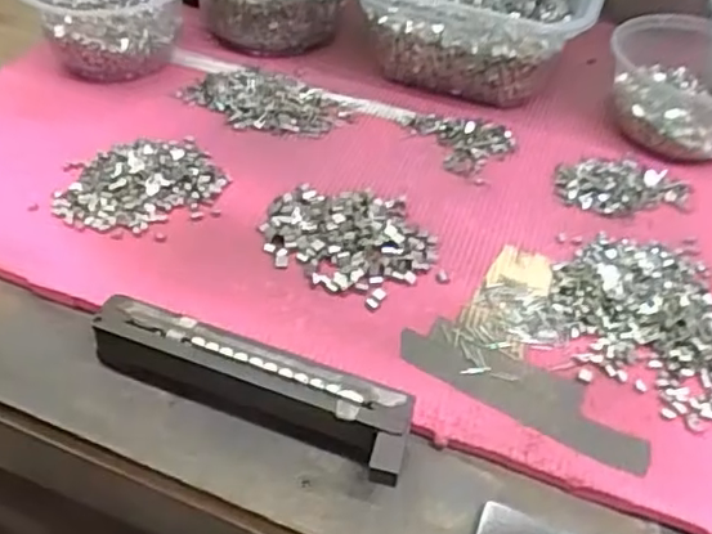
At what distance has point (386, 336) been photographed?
0.364 m

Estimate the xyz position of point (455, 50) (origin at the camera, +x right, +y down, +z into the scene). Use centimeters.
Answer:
(6.7, -14.7, 50.0)

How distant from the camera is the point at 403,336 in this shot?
1.201 feet

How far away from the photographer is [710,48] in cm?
53.7

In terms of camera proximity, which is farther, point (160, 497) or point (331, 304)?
point (331, 304)

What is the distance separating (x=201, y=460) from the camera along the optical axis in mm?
327

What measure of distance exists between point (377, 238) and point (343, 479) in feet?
0.453

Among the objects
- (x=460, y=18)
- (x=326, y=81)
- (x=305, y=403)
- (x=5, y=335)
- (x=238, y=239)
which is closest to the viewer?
(x=305, y=403)

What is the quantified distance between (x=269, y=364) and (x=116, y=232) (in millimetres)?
140

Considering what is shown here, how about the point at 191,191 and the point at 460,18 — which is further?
the point at 460,18

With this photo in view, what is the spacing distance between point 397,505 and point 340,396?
5.2 centimetres

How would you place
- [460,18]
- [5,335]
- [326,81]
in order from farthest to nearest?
[326,81], [460,18], [5,335]

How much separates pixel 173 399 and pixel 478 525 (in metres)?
0.149

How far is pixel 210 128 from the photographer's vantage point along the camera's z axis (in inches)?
18.94

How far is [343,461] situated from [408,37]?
0.299 metres

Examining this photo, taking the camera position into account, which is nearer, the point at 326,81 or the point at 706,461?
the point at 706,461

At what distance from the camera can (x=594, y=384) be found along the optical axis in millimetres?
351

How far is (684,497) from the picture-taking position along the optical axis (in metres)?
0.314

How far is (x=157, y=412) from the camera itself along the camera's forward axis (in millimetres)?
342

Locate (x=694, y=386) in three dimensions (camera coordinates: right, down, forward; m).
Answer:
(0.162, 0.057, 0.351)

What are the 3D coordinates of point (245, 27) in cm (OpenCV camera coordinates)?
(-8.1, -17.6, 54.3)

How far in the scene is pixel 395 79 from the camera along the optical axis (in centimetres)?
53.4
